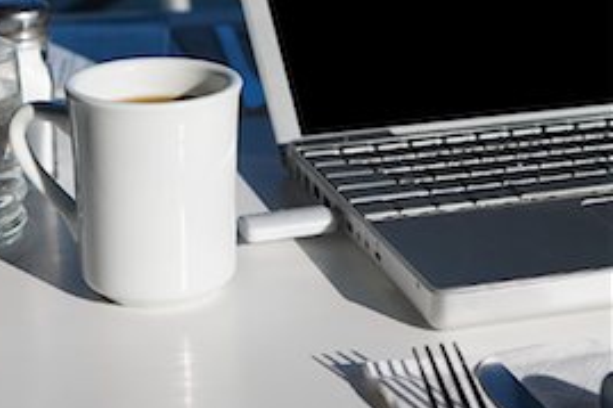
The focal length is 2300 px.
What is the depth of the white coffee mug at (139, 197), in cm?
115.5
